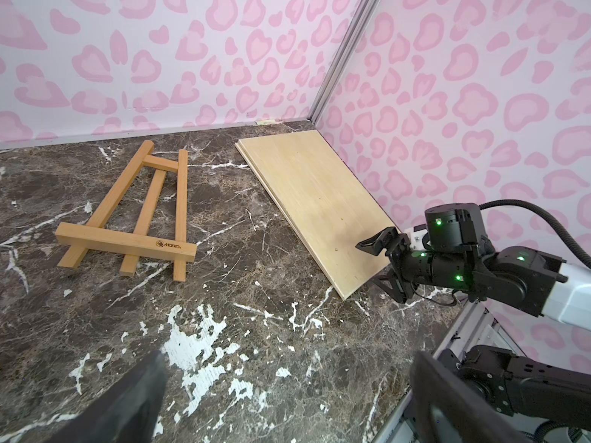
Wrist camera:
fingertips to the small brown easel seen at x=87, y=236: 0.40 m
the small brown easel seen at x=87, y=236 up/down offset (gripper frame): down 0.10 m
